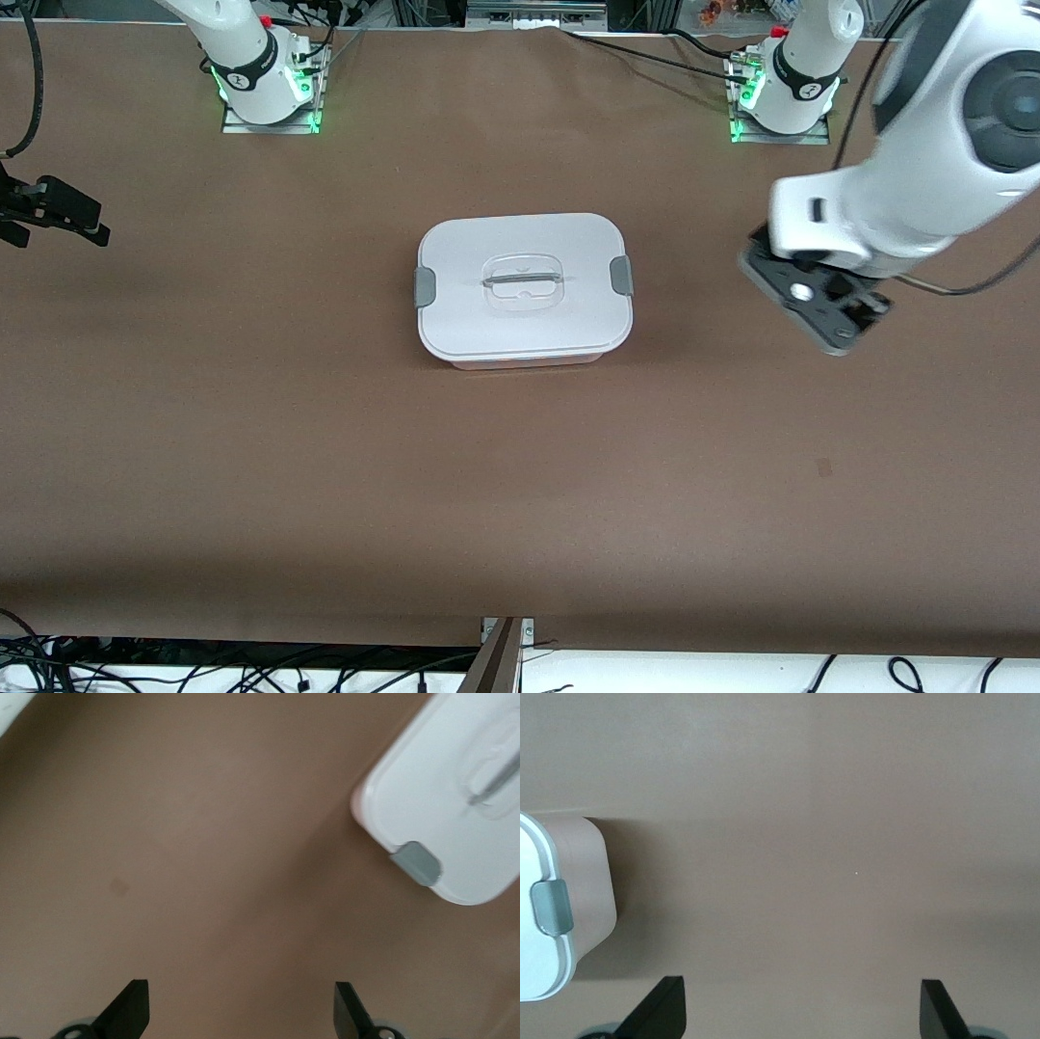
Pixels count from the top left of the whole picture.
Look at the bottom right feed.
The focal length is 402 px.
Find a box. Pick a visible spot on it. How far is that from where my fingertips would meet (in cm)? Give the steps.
Where the fingertips would meet: pixel (806, 989), depth ≈ 16.4 cm
Box: pixel (542, 916), depth ≈ 45.4 cm
Ahead = object depth - fingertip depth = 45.4 - 16.4 = 29.0 cm
Right of the fingertips ≈ -32.3 cm
Down from the fingertips ≈ 2.3 cm
Straight-line distance = √(ahead² + right² + down²) = √(29.0² + (-32.3)² + 2.3²) = 43.5 cm
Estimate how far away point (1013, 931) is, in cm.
58.1
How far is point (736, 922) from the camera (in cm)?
60.8
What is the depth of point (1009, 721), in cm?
53.7
